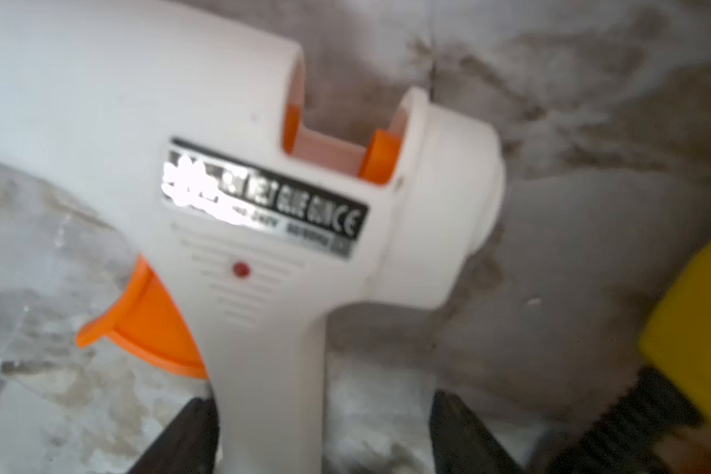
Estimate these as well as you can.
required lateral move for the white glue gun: left
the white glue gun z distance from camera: 5 cm
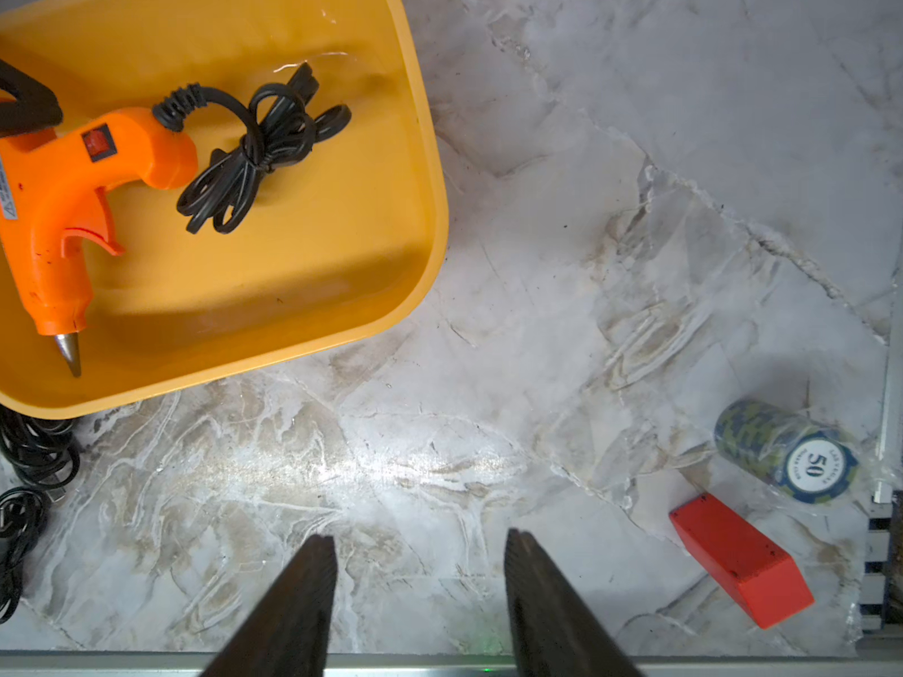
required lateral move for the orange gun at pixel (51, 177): left
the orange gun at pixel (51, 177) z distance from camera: 17 cm
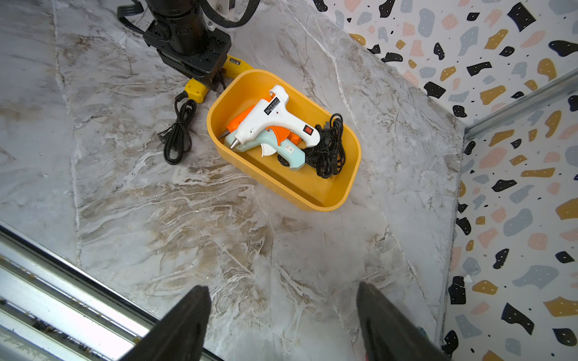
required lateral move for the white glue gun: left
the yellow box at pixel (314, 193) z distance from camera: 37 cm
